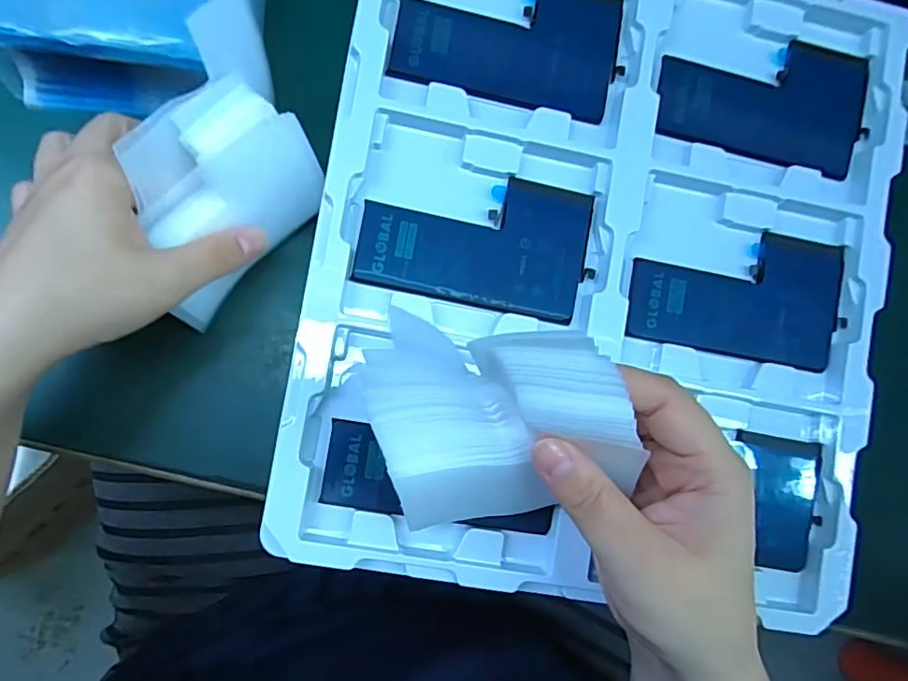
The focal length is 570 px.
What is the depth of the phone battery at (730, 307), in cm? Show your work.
Opposite edges: (631, 277), (837, 313)
Physical span: about 10.6 cm
Span in pixels = sqrt((837 - 631)^2 + (313 - 277)^2) = 209 px
Depth = focal length * physical span / span in pixels = 570 * 10.6 / 209 = 28.9 cm
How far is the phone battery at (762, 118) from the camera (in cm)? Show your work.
Opposite edges: (660, 71), (861, 121)
Physical span: about 10.7 cm
Span in pixels = sqrt((861 - 660)^2 + (121 - 71)^2) = 207 px
Depth = focal length * physical span / span in pixels = 570 * 10.7 / 207 = 29.5 cm
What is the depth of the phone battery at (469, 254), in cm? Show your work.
Opposite edges: (362, 214), (585, 260)
Physical span: about 10.9 cm
Span in pixels = sqrt((585 - 362)^2 + (260 - 214)^2) = 228 px
Depth = focal length * physical span / span in pixels = 570 * 10.9 / 228 = 27.2 cm
